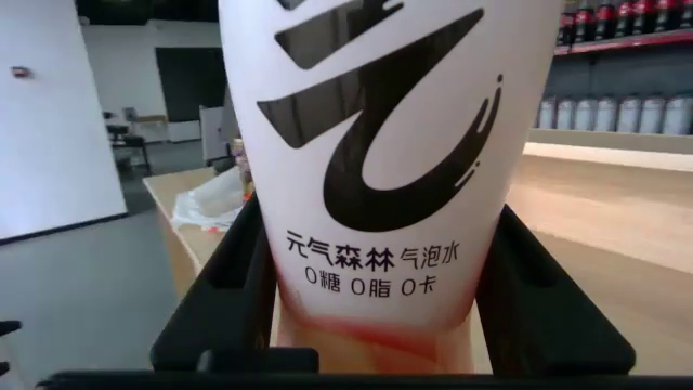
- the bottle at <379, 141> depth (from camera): 6.1 centimetres
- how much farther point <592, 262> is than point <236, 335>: 43.6 centimetres
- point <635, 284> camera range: 44.9 centimetres
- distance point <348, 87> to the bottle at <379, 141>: 1.1 centimetres
